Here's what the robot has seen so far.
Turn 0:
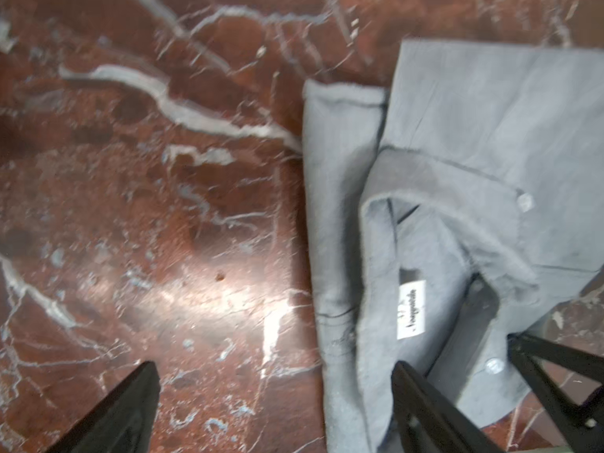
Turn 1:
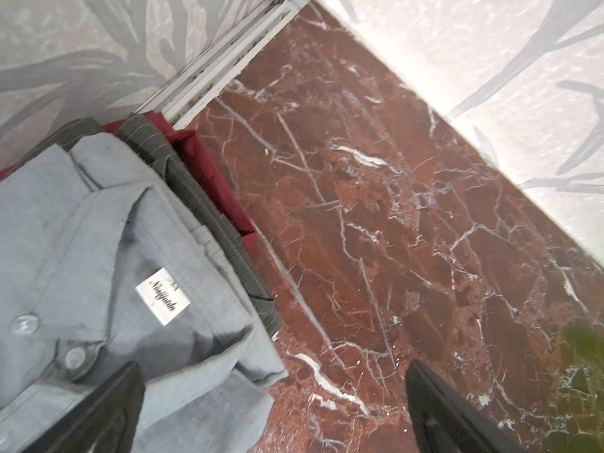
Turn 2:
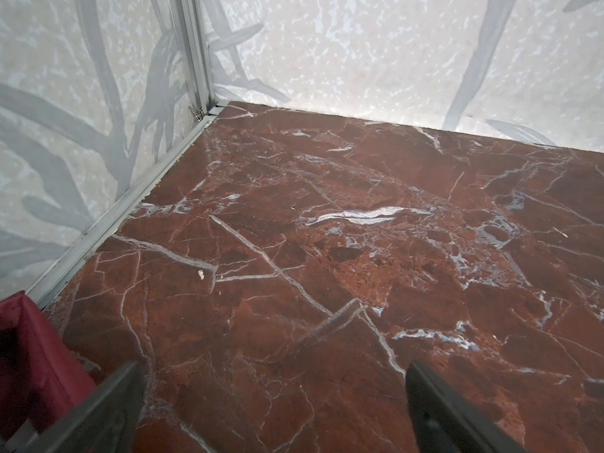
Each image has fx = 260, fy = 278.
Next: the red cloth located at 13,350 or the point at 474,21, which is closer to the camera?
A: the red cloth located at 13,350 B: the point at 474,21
A
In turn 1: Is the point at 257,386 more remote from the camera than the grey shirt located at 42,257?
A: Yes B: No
A
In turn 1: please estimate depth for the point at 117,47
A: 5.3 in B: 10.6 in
B
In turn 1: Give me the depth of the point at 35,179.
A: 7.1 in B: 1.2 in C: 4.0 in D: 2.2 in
A
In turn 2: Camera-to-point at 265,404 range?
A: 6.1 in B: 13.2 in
A
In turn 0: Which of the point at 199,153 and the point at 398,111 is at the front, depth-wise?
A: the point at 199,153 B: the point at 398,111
A
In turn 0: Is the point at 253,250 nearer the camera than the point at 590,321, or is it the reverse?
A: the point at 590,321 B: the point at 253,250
B
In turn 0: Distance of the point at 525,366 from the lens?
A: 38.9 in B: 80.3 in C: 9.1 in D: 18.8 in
C
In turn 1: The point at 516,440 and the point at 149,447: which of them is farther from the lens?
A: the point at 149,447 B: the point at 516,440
B
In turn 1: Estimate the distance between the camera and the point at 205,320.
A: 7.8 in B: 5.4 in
A
